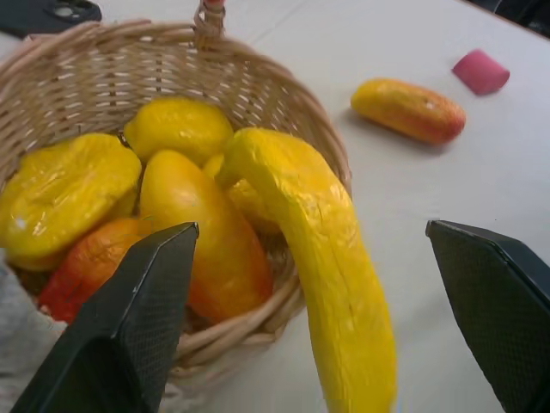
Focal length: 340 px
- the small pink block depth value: 43 centimeters
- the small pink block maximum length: 6 centimeters
